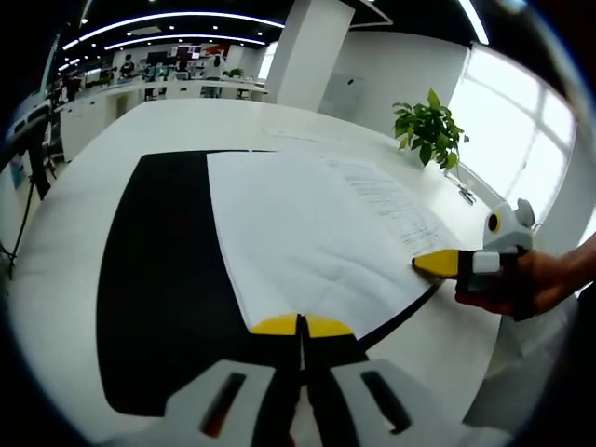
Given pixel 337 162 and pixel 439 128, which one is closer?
pixel 337 162

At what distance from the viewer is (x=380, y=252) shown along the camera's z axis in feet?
0.63

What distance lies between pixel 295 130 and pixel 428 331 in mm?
537

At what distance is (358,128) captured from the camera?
3.341 ft

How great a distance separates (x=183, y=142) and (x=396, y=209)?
14.90 inches

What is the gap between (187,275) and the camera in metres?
0.12

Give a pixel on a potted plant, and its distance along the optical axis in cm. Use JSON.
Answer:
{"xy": [426, 125], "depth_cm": 66.2}

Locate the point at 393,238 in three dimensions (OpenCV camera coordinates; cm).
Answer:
(11.1, 1.8, 21.6)

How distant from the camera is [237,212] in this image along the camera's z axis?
0.608ft

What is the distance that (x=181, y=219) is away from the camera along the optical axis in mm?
158

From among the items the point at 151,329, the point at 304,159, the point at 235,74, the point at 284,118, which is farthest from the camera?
the point at 235,74

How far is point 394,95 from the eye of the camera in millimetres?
2134

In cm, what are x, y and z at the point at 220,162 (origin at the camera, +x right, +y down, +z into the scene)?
(-11.4, -8.7, 25.3)

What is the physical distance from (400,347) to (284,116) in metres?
0.73

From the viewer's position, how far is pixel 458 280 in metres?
0.16

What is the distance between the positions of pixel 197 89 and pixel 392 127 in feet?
8.24

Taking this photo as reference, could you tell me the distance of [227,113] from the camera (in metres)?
0.51

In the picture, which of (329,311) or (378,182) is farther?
(378,182)
